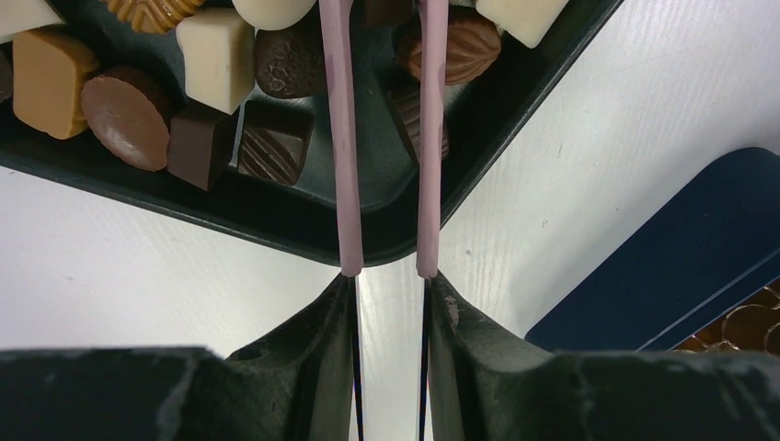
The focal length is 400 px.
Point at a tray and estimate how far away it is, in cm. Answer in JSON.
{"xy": [277, 216], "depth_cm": 17.1}
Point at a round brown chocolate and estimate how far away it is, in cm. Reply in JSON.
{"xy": [125, 105], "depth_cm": 12.9}
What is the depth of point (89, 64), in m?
0.124
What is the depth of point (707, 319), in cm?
18.0
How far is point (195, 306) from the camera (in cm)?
22.1
